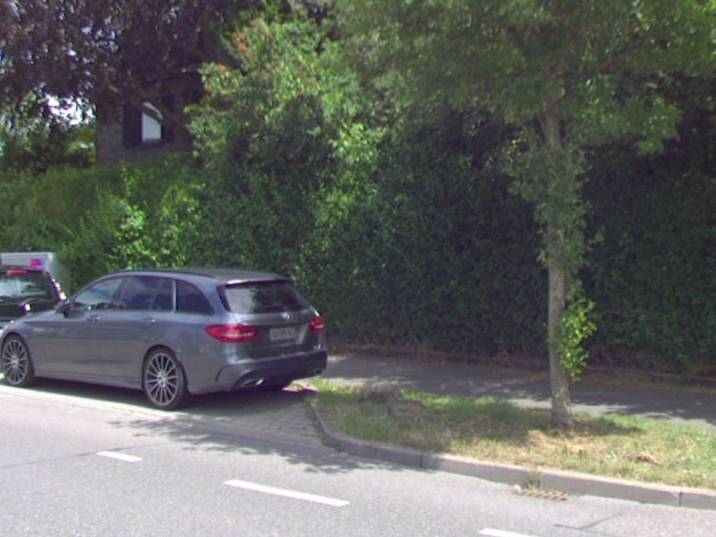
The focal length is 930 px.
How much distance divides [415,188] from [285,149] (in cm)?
227

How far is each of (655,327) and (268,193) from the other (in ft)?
22.1

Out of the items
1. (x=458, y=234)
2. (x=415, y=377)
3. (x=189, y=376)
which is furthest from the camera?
(x=458, y=234)

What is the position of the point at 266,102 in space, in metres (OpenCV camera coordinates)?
(-1.41, -2.48, 14.17)

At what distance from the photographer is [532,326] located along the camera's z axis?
11645 millimetres

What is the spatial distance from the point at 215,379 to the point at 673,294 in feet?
17.0

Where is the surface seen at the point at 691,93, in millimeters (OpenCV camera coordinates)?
(3231, -1648, 8913)

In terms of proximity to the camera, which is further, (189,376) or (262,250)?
(262,250)

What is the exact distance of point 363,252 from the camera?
13.5 metres

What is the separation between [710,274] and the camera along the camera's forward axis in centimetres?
1018

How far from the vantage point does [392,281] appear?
13.1 m

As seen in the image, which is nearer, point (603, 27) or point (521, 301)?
point (603, 27)

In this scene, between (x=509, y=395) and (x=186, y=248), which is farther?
(x=186, y=248)

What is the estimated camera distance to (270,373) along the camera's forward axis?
953 centimetres

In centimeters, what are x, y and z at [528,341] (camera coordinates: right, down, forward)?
(217, 89, 1178)

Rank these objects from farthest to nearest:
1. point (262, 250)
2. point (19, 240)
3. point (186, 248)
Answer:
point (19, 240), point (186, 248), point (262, 250)

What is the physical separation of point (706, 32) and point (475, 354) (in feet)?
17.3

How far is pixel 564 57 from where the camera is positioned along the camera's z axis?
7.13 m

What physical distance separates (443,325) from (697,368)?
3462mm

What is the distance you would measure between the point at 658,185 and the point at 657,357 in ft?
6.33

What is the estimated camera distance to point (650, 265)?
34.7ft

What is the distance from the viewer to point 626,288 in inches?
422

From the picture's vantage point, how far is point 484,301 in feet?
39.7
